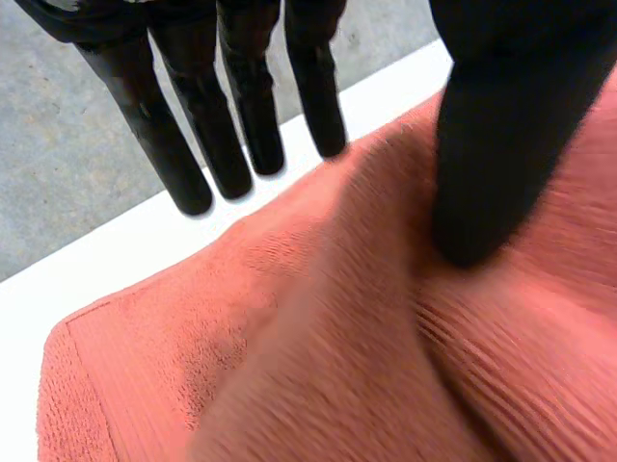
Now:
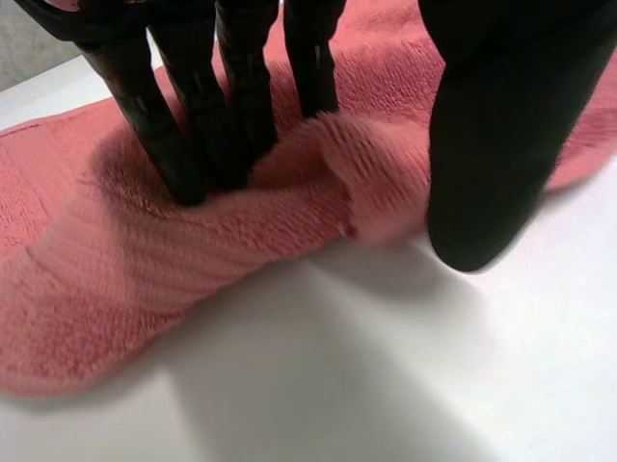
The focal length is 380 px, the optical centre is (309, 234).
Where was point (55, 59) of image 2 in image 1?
[129, 202]
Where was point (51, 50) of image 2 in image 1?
[127, 195]
